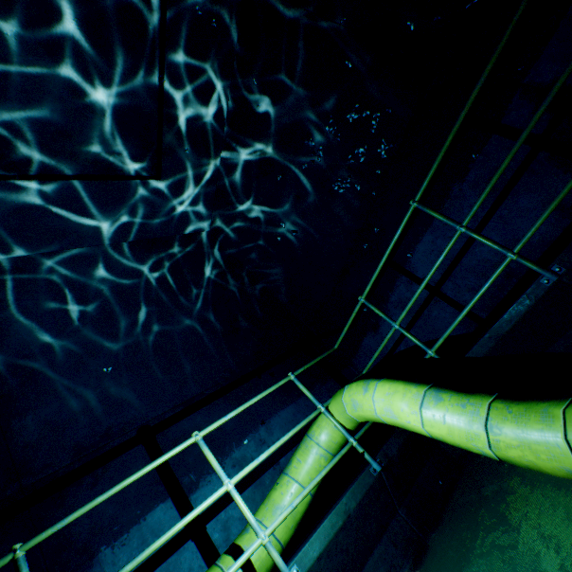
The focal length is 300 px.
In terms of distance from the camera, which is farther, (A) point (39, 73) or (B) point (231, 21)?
(B) point (231, 21)

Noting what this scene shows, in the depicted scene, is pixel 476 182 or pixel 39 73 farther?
pixel 476 182

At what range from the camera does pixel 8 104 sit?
2.50 metres

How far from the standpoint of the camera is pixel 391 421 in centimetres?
263

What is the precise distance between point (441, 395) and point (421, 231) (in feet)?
9.01

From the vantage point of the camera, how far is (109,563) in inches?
115

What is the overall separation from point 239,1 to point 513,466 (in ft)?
17.8

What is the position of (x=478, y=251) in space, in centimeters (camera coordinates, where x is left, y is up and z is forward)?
(-251, 45, 390)

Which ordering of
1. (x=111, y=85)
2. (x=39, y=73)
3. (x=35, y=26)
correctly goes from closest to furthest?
(x=35, y=26) → (x=39, y=73) → (x=111, y=85)

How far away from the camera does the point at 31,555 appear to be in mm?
2825

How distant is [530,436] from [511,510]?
4.41ft

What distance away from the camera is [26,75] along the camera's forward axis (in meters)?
2.35

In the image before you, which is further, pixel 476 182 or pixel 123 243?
pixel 123 243

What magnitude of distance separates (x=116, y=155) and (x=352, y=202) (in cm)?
322

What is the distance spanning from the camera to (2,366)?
3389mm

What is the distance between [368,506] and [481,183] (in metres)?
3.80

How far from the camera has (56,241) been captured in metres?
3.41

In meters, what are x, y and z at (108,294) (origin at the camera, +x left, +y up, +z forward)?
(2.37, -0.12, 4.10)

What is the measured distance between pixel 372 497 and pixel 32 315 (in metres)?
4.16

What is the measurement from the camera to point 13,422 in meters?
3.34

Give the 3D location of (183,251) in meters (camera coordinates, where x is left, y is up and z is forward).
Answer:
(1.58, 0.53, 4.73)

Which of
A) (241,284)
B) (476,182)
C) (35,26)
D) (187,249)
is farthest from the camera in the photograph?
(241,284)

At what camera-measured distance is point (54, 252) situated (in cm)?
357
